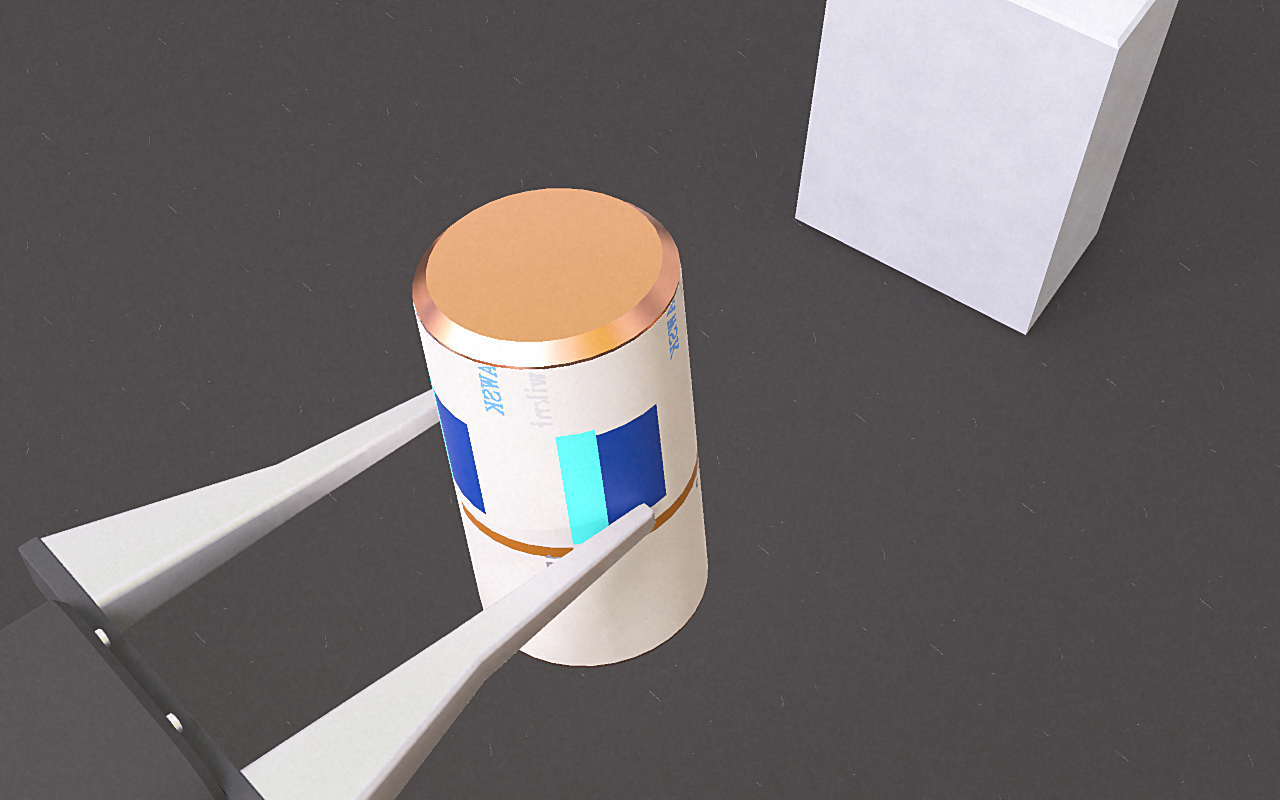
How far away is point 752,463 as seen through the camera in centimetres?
152.0

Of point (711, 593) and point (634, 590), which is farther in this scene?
point (711, 593)

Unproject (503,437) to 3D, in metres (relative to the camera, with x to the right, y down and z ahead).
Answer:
(-0.033, 0.009, 0.441)

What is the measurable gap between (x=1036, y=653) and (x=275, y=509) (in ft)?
3.434

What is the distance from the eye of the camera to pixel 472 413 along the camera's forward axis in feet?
1.447

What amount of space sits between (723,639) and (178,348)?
540 millimetres

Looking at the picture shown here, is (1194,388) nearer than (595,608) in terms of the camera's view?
No

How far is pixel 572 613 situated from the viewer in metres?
0.485

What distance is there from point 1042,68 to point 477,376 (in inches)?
41.08

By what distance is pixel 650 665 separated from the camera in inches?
55.39

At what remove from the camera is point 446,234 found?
45.3 centimetres

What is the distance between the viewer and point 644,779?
4.433 feet

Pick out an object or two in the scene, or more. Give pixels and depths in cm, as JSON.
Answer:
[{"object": "can", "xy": [568, 409], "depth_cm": 43.2}]

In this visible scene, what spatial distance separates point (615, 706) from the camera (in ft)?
4.546

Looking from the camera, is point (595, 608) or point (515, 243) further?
point (595, 608)

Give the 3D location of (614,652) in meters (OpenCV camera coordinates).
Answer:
(-0.007, 0.069, 0.497)

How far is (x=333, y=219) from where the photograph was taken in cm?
166.5

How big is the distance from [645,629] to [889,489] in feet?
3.392
